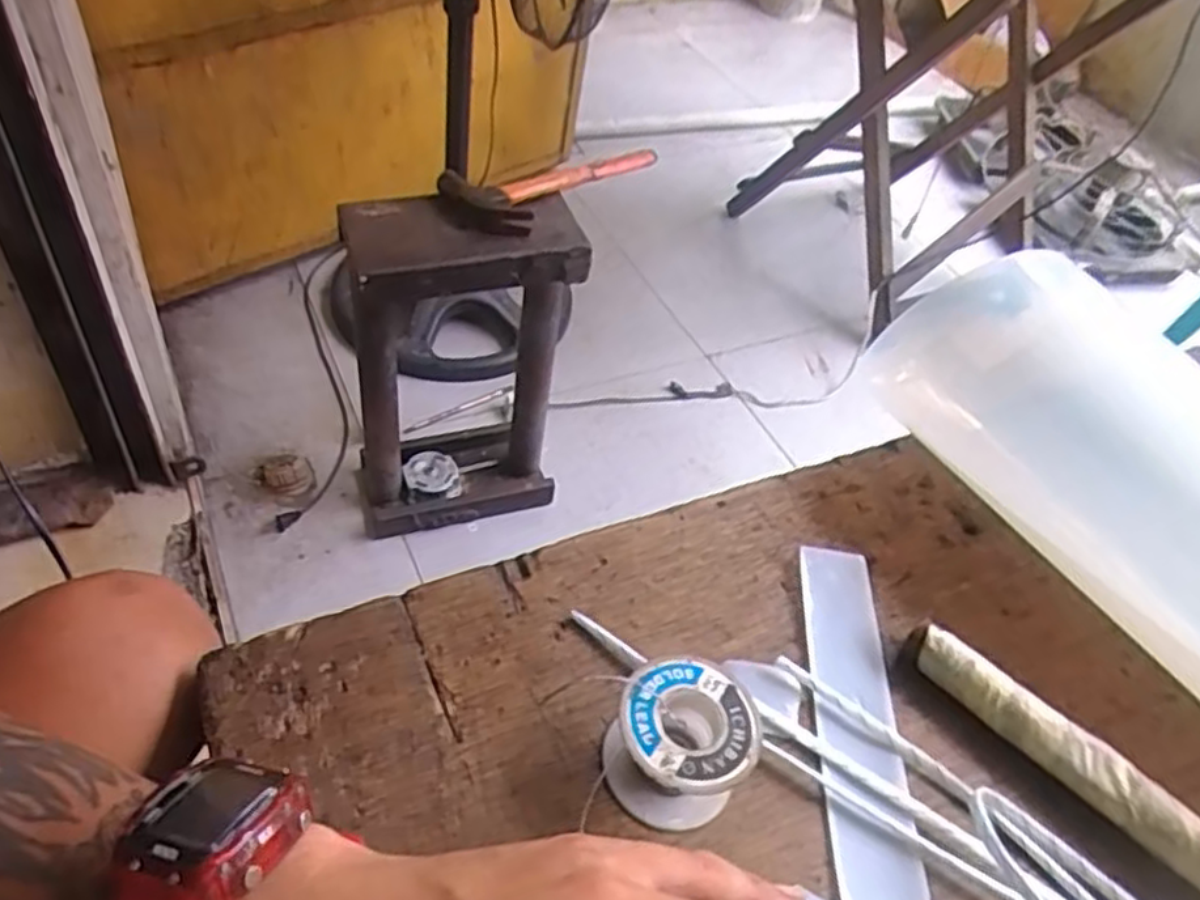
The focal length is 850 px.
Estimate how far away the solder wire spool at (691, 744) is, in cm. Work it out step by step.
Endpoints: (681, 657), (681, 832)
Physical span ≈ 6.6 cm
Span in pixels = 832 − 657 = 175 px
Depth = focal length × physical span ÷ span in pixels = 850 × 6.6 ÷ 175 = 32.1 cm
